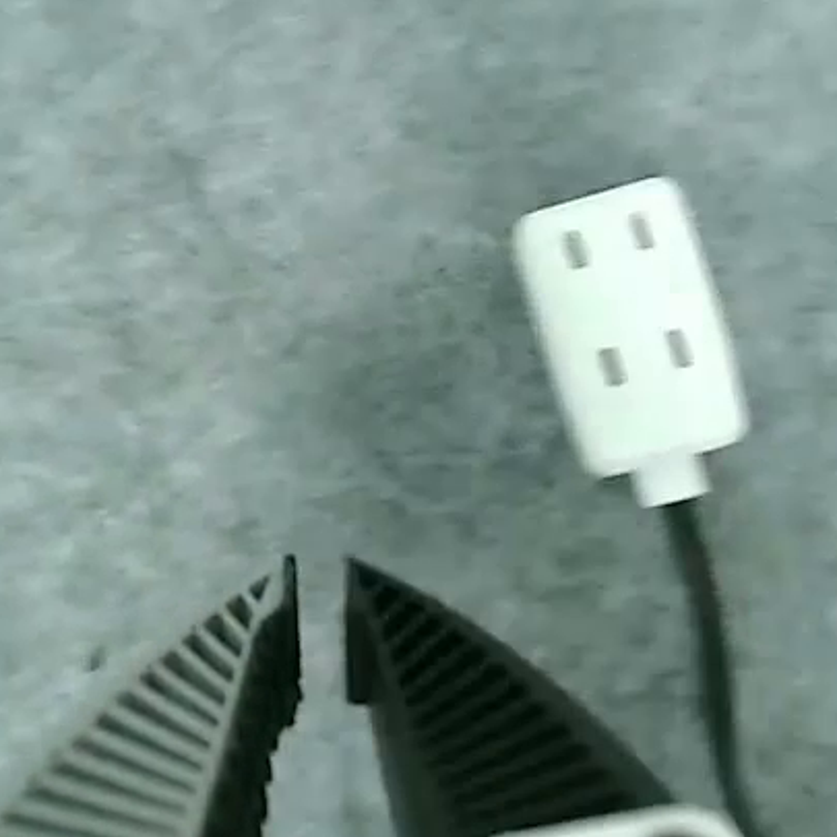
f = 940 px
### Does the outlet block at (x=633, y=325) fit in 71 mm of space side to side? Write 1 for yes and 0 for no.
1

### Measure longest side of the outlet block at (x=633, y=325).
Looks like 43 mm.

### Give me the depth of the outlet block at (x=633, y=325).
The camera is 151 mm from the outlet block at (x=633, y=325).

